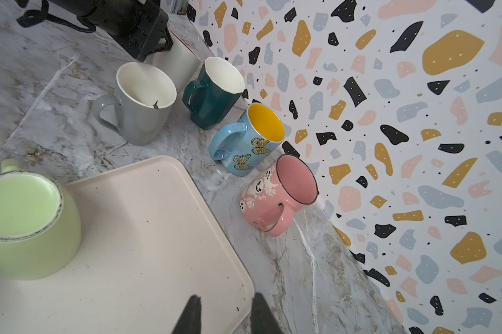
<question>If the light green mug at pixel (22, 219) and the pale grey-white mug at pixel (136, 111) traded places in a tray, with the light green mug at pixel (22, 219) moving to where the pale grey-white mug at pixel (136, 111) is, which way in the image would the light green mug at pixel (22, 219) move, right or left?
[A] left
[B] right</question>
<answer>B</answer>
<question>Drawing a vertical line through the light green mug at pixel (22, 219), how many of the pale grey-white mug at pixel (136, 111) and the light green mug at pixel (22, 219) lie strictly to its left in the picture: none or one?
[A] one
[B] none</question>
<answer>B</answer>
<question>Assuming identical actual sizes, which would cover more pixels: the light green mug at pixel (22, 219) or the pale grey-white mug at pixel (136, 111)?
[A] the light green mug
[B] the pale grey-white mug</question>
<answer>A</answer>
<question>A curtain is lowered over the photo from its top edge. Which of the pale grey-white mug at pixel (136, 111) or the light green mug at pixel (22, 219) gets covered first?
[A] the light green mug
[B] the pale grey-white mug</question>
<answer>B</answer>
<question>If a background remover erased everything farther away than the nearer of the pale grey-white mug at pixel (136, 111) and the light green mug at pixel (22, 219), would the pale grey-white mug at pixel (136, 111) be erased?
[A] no
[B] yes</question>
<answer>B</answer>
